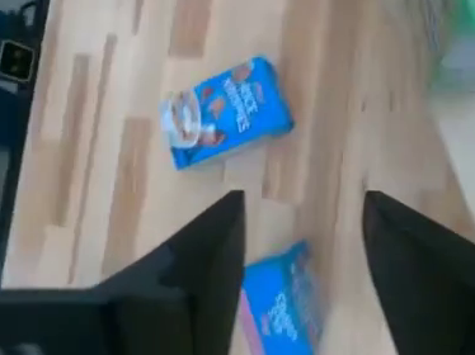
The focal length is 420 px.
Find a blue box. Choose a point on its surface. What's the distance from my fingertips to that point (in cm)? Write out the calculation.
Where the fingertips would meet: pixel (304, 209), depth ~ 10.9 cm
Blue box: pixel (226, 113), depth ~ 40.2 cm
Forward = object depth - fingertip depth = 40.2 - 10.9 = 29.3 cm
Right of the fingertips ~ -4.7 cm
Down from the fingertips ~ -4.3 cm
Straight-line distance = sqrt(forward**2 + right**2 + down**2) = sqrt(29.3**2 + (-4.7)**2 + (-4.3)**2) = 30.0 cm
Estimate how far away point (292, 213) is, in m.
0.417
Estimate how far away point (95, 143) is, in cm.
48.8
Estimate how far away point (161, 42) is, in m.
0.477
